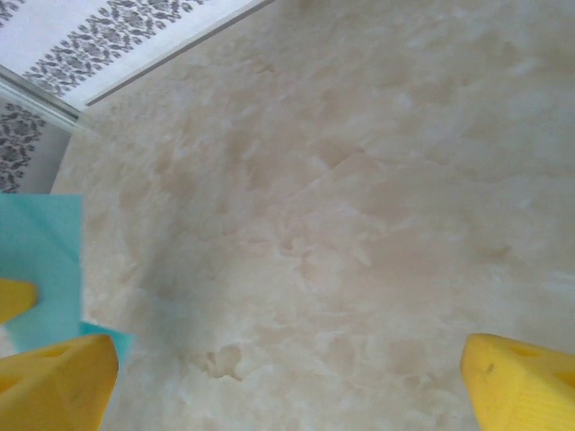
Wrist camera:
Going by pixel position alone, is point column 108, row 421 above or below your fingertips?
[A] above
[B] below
B
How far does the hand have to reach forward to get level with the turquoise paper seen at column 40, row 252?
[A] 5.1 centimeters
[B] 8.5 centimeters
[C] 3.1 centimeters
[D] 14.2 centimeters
D
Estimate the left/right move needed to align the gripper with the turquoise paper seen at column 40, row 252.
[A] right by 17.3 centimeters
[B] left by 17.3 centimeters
B
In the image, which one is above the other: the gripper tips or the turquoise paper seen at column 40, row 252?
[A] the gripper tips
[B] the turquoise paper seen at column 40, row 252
B
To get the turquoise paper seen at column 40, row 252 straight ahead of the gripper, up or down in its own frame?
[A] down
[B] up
A
